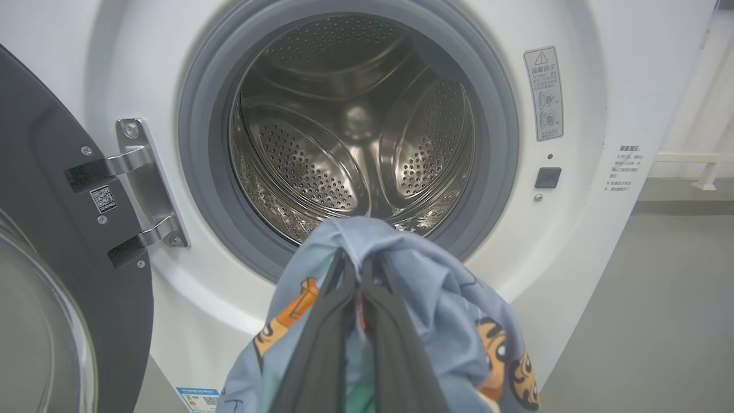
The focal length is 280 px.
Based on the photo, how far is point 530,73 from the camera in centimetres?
24.2

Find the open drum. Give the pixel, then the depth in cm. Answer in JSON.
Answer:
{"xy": [355, 132], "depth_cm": 58.7}

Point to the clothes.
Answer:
(452, 310)

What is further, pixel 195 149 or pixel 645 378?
pixel 645 378

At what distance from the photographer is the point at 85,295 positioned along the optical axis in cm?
20.8

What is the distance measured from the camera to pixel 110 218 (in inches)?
9.04

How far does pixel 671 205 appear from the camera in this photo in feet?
3.631

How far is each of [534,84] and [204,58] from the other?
0.287m

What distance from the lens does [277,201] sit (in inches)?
25.72

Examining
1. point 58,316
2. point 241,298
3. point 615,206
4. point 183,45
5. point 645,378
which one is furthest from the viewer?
point 645,378

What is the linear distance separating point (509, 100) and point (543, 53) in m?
0.046

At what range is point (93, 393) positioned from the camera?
151mm

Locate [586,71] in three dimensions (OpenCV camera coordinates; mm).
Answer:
(189, -111, 234)

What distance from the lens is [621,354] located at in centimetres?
57.5

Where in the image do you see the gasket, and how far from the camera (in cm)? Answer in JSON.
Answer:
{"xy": [201, 189], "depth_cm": 28.4}

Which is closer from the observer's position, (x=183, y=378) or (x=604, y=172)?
(x=604, y=172)

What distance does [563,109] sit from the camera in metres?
0.256

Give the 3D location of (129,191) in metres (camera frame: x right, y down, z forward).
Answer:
(-0.218, -0.008, 0.249)

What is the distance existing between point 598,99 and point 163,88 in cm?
38.3

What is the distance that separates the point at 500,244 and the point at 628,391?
50.7 centimetres
